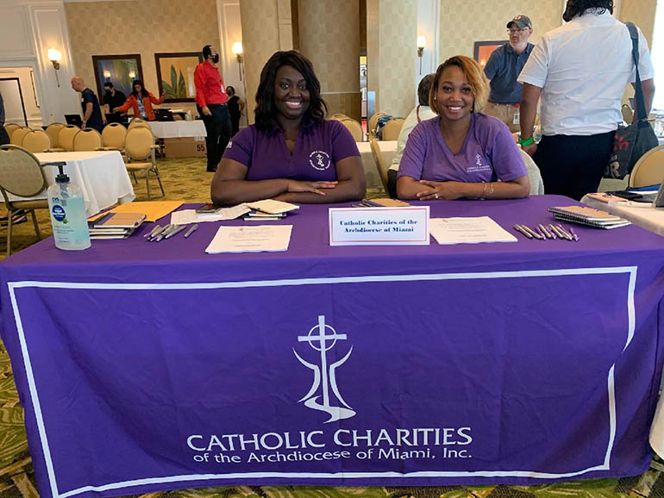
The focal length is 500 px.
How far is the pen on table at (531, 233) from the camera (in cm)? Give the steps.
Edges: (518, 228), (545, 238)
Physical span ≈ 7.6 cm
Span in the image = √((545 - 518)² + (238 - 228)²) = 29 px
Distance from the camera = focal length × physical span / span in the image = 500 × 7.6 / 29 = 131.0 cm
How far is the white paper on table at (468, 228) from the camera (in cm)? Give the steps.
Edges: (430, 234), (509, 232)
Physical span ≈ 21.3 cm
Span in the image = √((509 - 430)² + (234 - 232)²) = 79 px
Distance from the camera = focal length × physical span / span in the image = 500 × 21.3 / 79 = 134.8 cm
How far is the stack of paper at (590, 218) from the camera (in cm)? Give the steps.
Edges: (550, 208), (627, 225)
Physical span ≈ 21.9 cm
Span in the image = √((627 - 550)² + (225 - 208)²) = 79 px
Distance from the camera = focal length × physical span / span in the image = 500 × 21.9 / 79 = 138.6 cm
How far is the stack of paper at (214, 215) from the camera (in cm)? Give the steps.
Edges: (170, 218), (249, 211)
Physical span ≈ 25.4 cm
Span in the image = √((249 - 170)² + (218 - 211)²) = 79 px
Distance from the camera = focal length × physical span / span in the image = 500 × 25.4 / 79 = 160.8 cm
